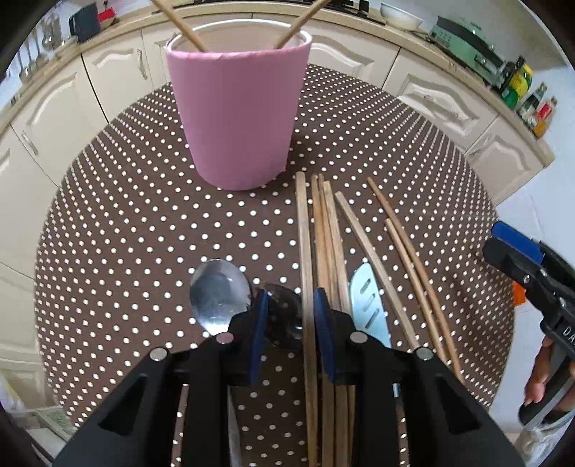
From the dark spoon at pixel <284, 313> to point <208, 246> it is 6.7 cm.
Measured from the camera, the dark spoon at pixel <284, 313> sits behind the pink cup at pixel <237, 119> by 2.8 cm.
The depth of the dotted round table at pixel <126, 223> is 14.2 cm.
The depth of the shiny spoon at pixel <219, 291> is 12.4 cm.
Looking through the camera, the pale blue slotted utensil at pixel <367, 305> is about 13.4 cm away.
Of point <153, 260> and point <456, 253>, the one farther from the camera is point <456, 253>.
